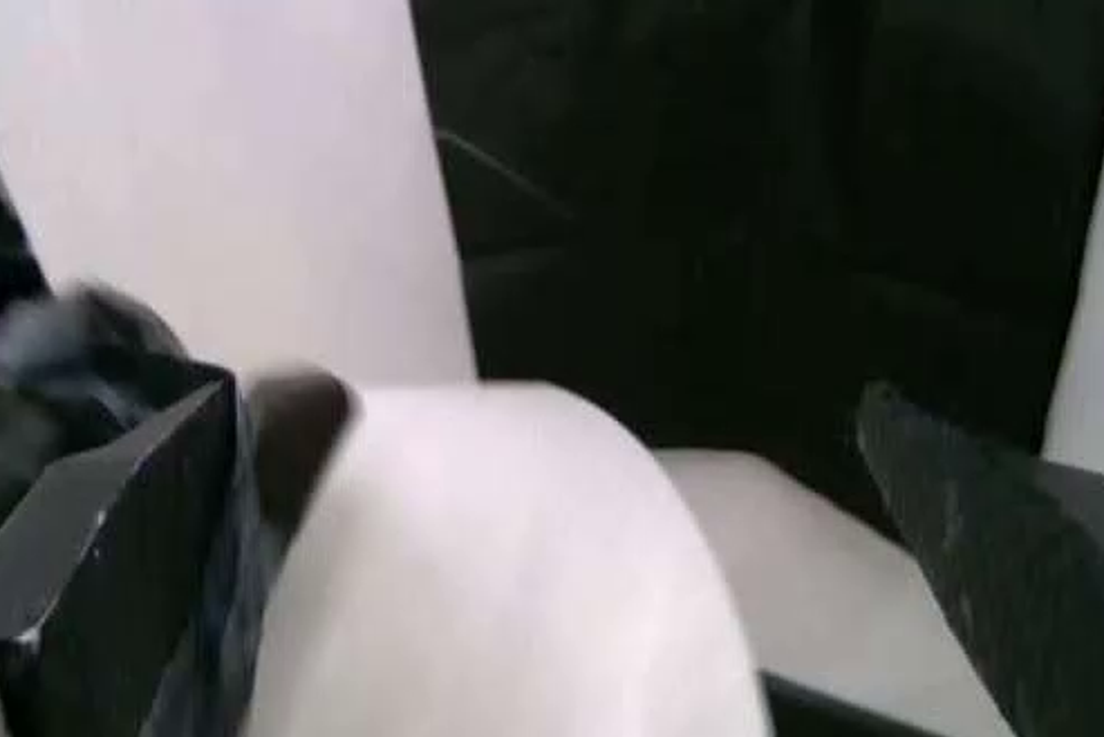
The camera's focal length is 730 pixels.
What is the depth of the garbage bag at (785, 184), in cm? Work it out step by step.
Actual size ≈ 29.3 cm
Edge pixels: (446, 184), (1096, 184)
Size in pixels = 1096 − 446 = 650 px
Depth = focal length × actual size ÷ size in pixels = 730 × 29.3 ÷ 650 = 32.9 cm
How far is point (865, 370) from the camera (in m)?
0.362
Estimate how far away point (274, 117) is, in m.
0.542
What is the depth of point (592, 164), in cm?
38.7
